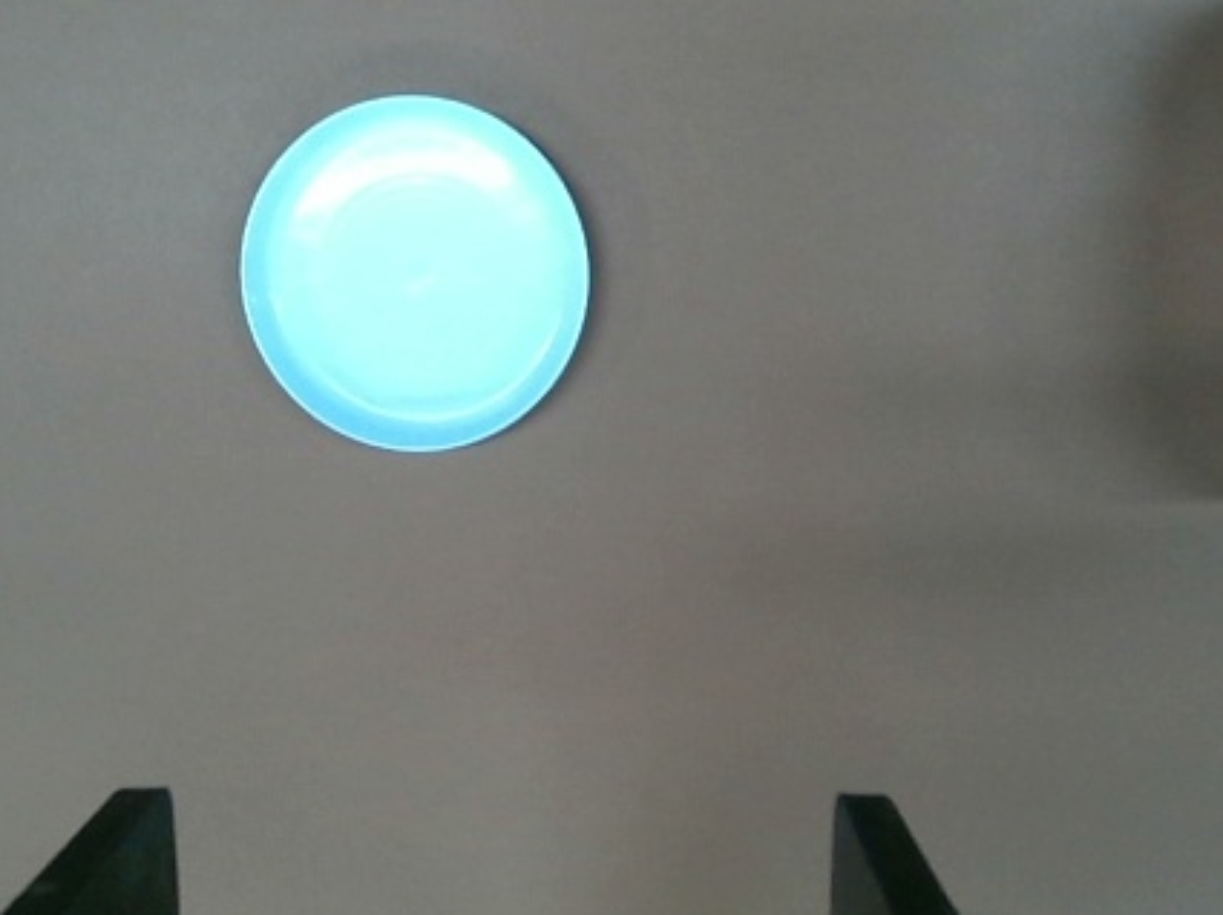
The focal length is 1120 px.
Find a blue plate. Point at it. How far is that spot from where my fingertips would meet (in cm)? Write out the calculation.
Where the fingertips would meet: pixel (503, 856), depth ≈ 16.4 cm
Blue plate: pixel (412, 271), depth ≈ 59.8 cm
Forward = object depth − fingertip depth = 59.8 − 16.4 = 43.4 cm
Right of the fingertips ≈ -7.5 cm
Down from the fingertips ≈ -15.0 cm
Total distance = √(forward² + right² + down²) = √(43.4² + (-7.5)² + (-15.0)²) = 46.5 cm
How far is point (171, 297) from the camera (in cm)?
61.5
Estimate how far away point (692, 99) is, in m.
0.577
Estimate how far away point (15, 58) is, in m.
0.598
